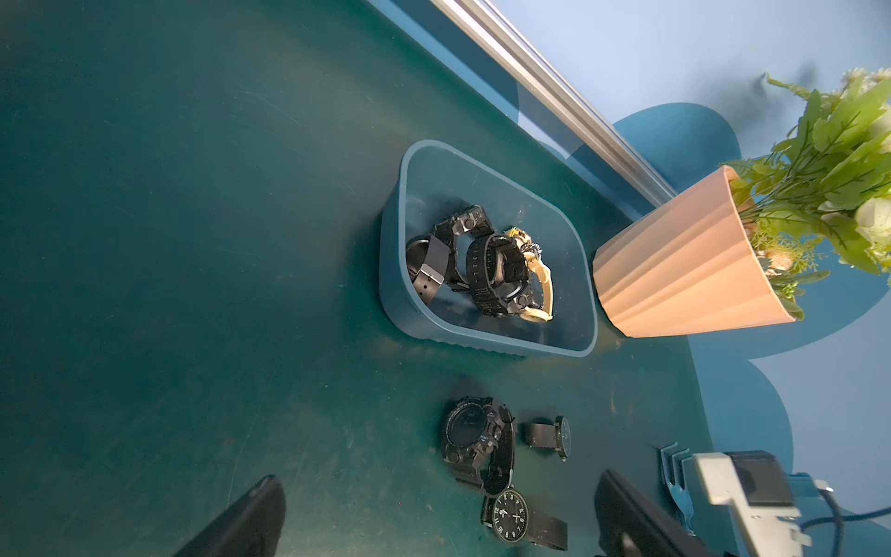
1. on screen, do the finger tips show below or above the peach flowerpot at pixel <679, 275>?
below
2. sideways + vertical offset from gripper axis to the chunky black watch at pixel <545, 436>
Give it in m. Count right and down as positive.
(0.103, 0.169)
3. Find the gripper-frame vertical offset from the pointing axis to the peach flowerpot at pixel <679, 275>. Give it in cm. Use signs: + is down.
6.8
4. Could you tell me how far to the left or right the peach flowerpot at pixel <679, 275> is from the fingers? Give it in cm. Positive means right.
29.2
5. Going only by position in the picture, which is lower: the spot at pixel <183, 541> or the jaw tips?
the spot at pixel <183, 541>
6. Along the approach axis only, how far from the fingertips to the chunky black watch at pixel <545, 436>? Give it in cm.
15.1
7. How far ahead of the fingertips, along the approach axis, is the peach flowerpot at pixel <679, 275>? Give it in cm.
28.6
